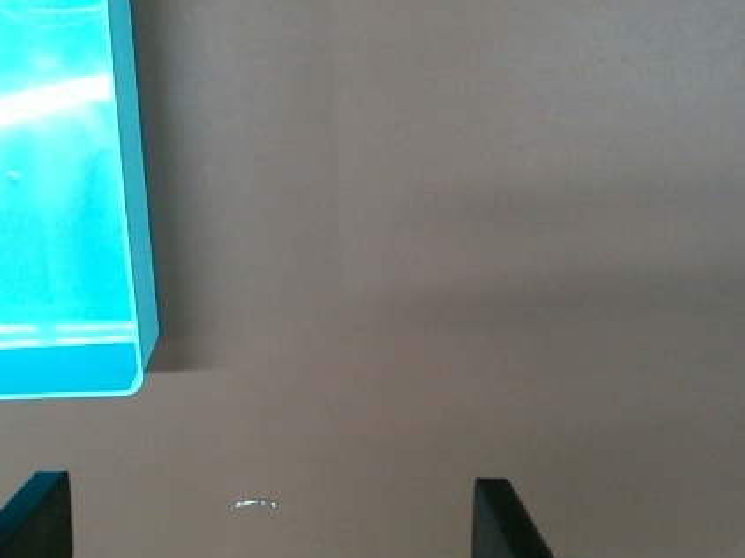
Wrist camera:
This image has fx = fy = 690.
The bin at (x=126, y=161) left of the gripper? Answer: Yes.
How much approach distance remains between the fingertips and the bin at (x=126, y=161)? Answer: 36.0 centimeters more.
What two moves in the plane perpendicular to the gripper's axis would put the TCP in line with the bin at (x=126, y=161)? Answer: Move 13.3 centimeters to the left and 10.4 centimeters up.
